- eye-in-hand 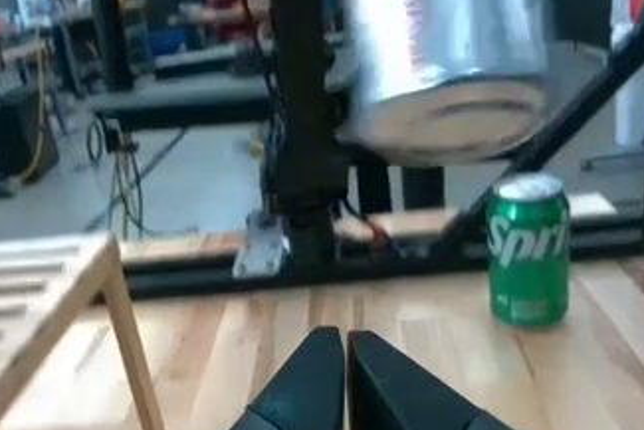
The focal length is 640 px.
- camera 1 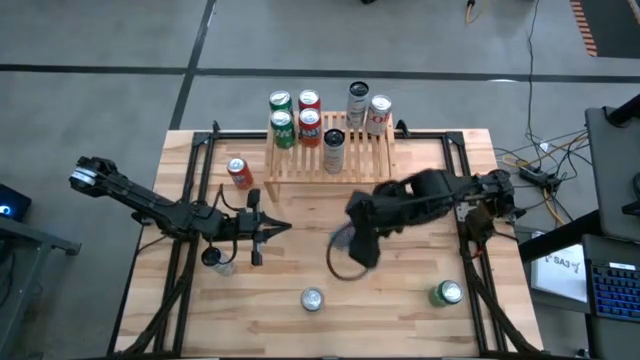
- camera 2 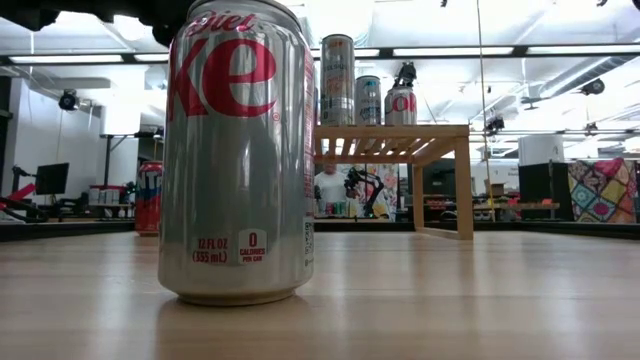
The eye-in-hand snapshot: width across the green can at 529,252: 6.4 centimeters
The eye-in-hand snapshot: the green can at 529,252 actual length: 13.1 centimeters
